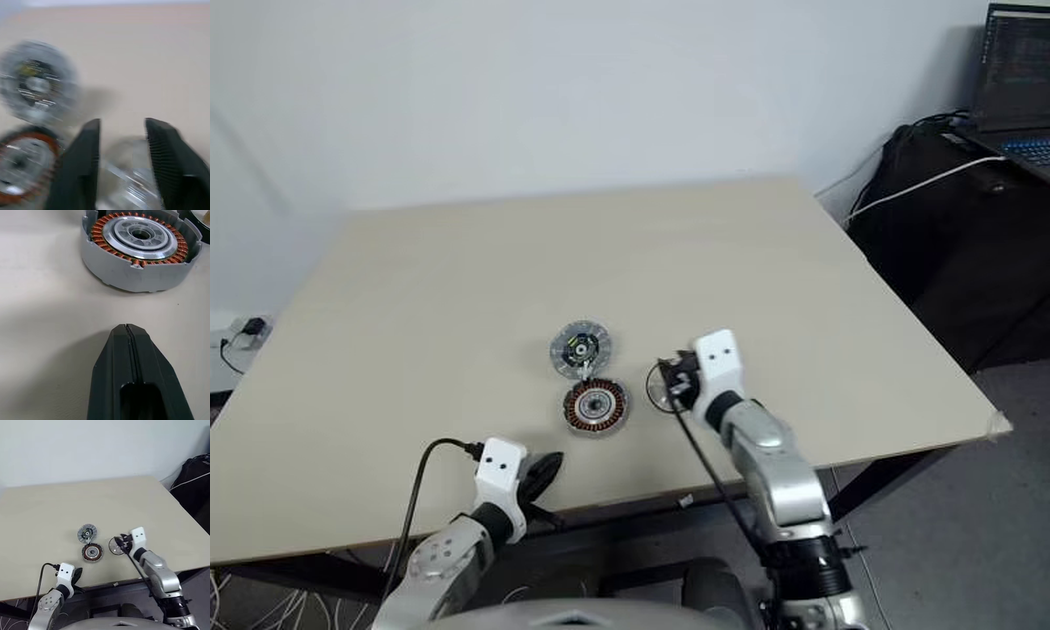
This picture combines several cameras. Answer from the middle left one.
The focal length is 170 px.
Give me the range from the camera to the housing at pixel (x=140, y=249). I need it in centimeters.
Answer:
12.3
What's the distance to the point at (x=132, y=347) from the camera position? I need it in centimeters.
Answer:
7.0
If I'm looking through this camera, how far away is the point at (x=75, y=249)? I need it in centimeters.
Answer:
15.0
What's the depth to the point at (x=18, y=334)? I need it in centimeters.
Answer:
10.1
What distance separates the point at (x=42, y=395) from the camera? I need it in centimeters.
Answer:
8.5
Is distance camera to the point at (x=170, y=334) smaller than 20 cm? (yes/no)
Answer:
yes
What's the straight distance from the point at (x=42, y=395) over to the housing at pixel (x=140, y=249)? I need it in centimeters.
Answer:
10.9
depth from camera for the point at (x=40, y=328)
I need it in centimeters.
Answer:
10.4
